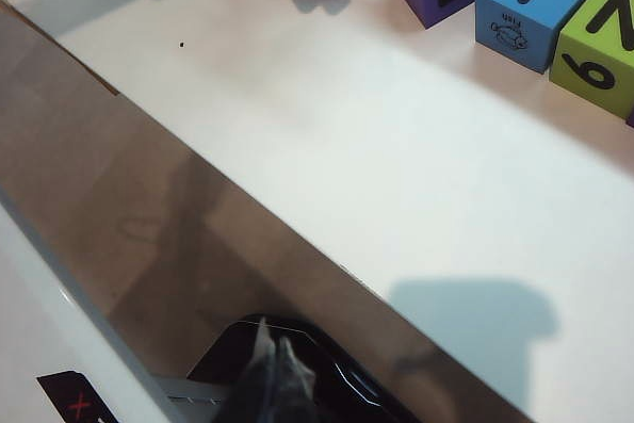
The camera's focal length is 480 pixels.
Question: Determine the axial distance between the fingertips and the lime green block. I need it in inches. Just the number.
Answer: 7.2

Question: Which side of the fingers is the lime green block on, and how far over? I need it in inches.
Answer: right by 6.0

